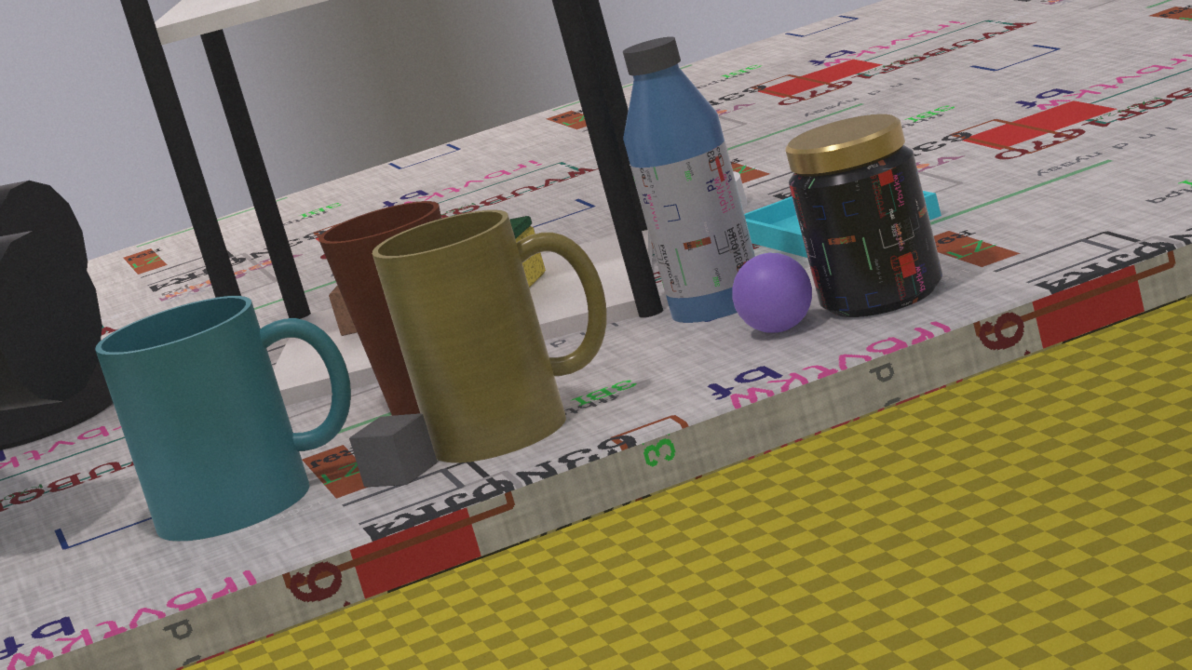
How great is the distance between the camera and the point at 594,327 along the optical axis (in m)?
1.328

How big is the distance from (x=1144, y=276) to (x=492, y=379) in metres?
0.343

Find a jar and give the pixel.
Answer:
(862, 216)

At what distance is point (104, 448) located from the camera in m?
1.528

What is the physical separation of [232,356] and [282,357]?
29.1 cm

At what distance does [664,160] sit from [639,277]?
0.087m

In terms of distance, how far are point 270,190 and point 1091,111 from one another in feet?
1.752

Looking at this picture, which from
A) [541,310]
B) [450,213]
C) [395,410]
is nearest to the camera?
[395,410]

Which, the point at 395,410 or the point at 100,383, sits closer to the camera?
the point at 395,410

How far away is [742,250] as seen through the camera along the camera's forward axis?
1.441 meters

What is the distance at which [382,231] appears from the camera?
4.709ft

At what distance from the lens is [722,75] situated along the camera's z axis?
2151 millimetres

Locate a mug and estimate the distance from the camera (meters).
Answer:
(214, 414), 1.289 meters

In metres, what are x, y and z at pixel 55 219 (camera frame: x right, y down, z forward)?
(-0.338, -0.072, 1.611)

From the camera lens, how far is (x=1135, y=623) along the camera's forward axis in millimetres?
2859

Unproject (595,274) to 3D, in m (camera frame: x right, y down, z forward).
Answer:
(0.000, -0.031, 1.323)

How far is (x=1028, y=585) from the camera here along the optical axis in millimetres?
3036

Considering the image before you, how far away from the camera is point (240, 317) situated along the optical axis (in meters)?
1.298

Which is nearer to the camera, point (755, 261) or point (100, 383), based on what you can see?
point (755, 261)
